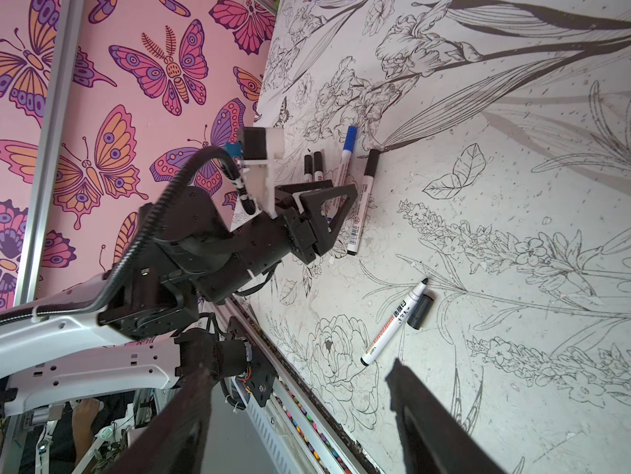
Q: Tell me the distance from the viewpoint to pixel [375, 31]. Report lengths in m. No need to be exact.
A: 0.40m
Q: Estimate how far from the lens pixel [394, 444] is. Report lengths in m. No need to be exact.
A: 0.30m
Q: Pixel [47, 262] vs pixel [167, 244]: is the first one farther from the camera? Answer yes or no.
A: Yes
